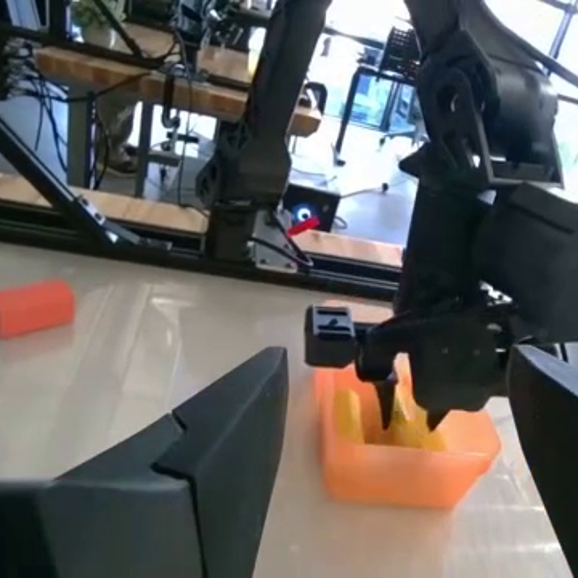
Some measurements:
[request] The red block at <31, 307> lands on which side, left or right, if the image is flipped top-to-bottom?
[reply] Left.
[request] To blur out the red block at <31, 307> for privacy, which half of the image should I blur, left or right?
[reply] Left.
